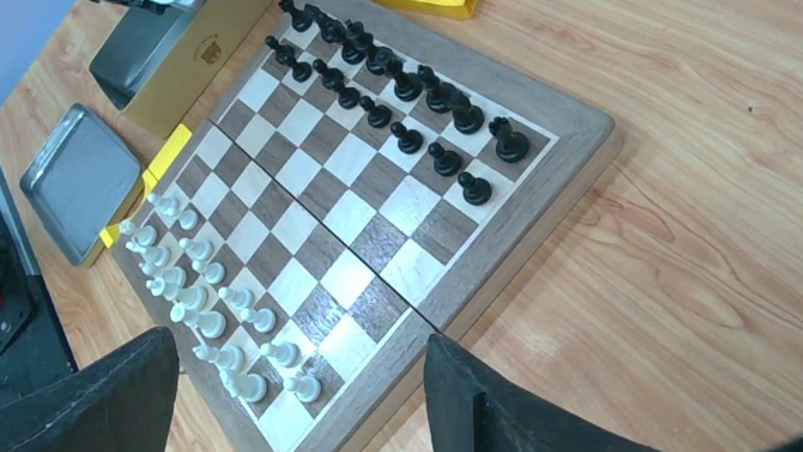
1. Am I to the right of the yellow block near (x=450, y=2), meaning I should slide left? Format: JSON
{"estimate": false}
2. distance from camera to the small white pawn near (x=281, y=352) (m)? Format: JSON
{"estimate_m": 0.378}
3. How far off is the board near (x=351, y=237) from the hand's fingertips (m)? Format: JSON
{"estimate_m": 0.237}
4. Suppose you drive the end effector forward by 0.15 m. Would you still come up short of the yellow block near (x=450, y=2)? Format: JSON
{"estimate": true}
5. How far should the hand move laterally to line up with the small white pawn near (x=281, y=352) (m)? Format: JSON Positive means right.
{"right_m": -0.020}
